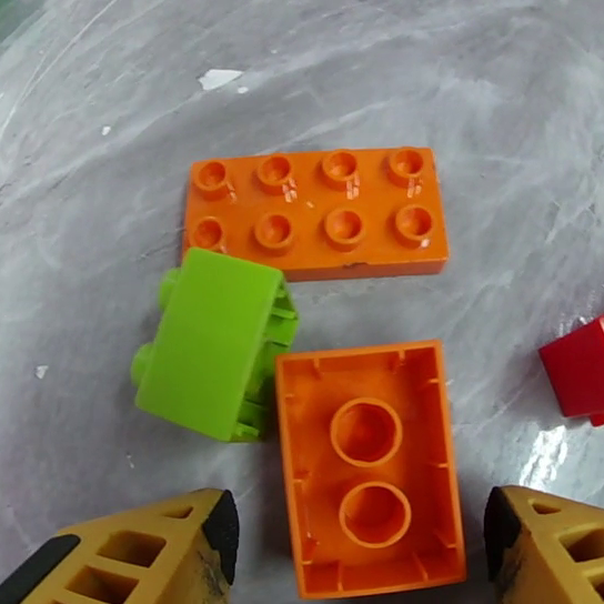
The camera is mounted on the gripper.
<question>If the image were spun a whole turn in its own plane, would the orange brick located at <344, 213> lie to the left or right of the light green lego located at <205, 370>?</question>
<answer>right</answer>
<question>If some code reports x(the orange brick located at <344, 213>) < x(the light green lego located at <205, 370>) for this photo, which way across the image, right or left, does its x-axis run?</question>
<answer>left</answer>
